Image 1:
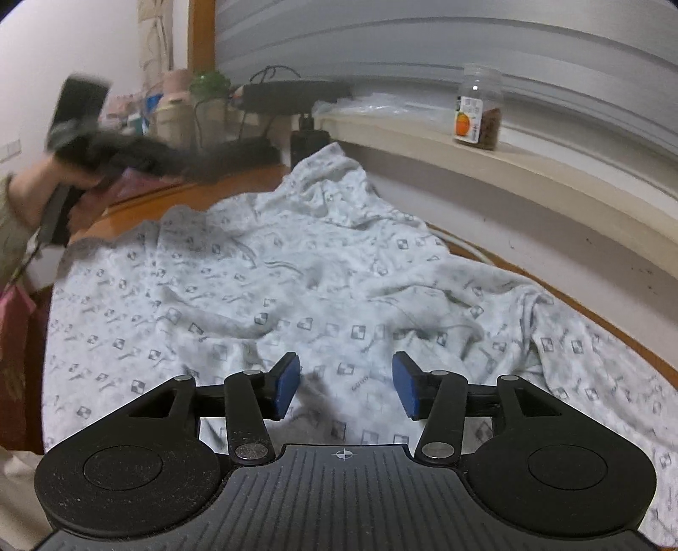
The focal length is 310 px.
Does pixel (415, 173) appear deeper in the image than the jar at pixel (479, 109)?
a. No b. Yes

b. Yes

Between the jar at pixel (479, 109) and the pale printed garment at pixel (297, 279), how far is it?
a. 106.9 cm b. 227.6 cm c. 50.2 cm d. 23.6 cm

d. 23.6 cm

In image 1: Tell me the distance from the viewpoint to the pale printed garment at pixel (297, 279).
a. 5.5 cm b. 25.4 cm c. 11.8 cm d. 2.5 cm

b. 25.4 cm

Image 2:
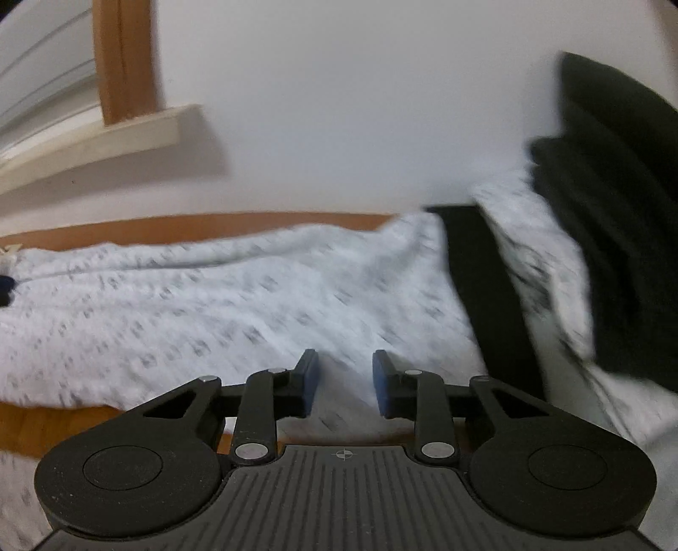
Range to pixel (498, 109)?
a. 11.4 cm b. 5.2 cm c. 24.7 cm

c. 24.7 cm

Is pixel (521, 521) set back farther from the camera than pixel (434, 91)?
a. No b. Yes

a. No

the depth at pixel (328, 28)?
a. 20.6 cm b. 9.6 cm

a. 20.6 cm

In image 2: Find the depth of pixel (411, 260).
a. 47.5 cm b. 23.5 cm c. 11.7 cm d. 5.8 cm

b. 23.5 cm

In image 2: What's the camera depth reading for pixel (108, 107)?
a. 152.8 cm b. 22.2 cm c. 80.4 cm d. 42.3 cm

b. 22.2 cm

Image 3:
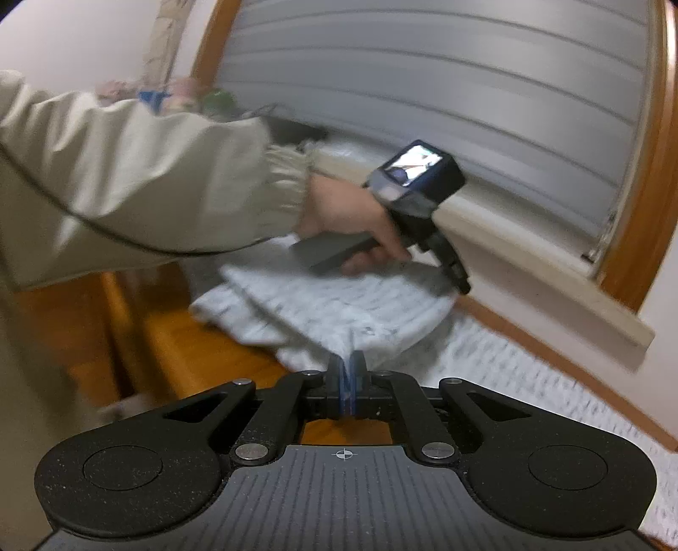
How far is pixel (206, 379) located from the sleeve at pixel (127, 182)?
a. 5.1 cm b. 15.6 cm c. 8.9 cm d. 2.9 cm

b. 15.6 cm

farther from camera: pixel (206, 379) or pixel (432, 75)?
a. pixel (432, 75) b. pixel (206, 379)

a. pixel (432, 75)

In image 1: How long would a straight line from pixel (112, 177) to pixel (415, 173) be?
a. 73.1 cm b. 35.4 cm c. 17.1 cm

b. 35.4 cm

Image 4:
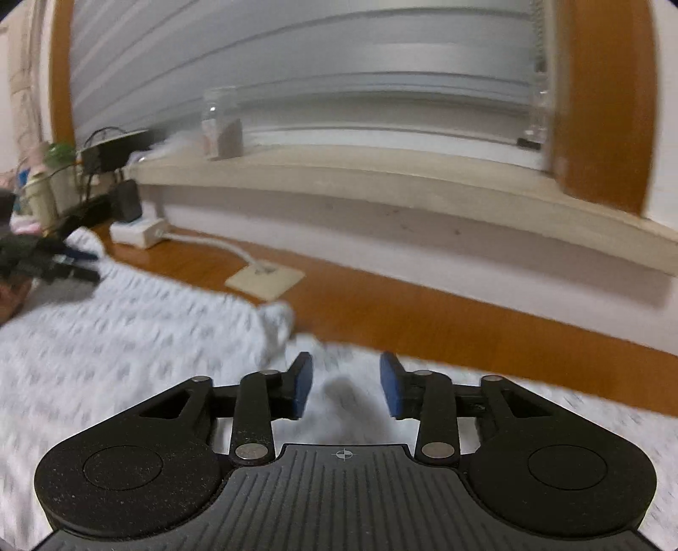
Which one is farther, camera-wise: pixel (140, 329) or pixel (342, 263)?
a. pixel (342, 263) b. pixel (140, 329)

a. pixel (342, 263)

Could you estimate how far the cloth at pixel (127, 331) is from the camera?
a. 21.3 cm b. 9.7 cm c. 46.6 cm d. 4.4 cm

a. 21.3 cm

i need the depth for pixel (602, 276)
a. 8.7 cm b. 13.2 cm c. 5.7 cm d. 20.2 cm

d. 20.2 cm

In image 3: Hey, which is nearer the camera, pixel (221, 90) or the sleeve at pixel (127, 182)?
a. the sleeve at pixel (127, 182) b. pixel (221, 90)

a. the sleeve at pixel (127, 182)

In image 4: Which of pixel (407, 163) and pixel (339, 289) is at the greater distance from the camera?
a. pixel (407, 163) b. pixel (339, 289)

b. pixel (339, 289)

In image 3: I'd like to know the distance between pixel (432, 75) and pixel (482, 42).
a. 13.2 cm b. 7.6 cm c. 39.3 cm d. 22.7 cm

a. 13.2 cm

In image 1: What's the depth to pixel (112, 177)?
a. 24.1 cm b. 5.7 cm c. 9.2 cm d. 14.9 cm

a. 24.1 cm

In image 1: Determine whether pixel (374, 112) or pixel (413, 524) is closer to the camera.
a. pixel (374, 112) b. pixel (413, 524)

b. pixel (413, 524)

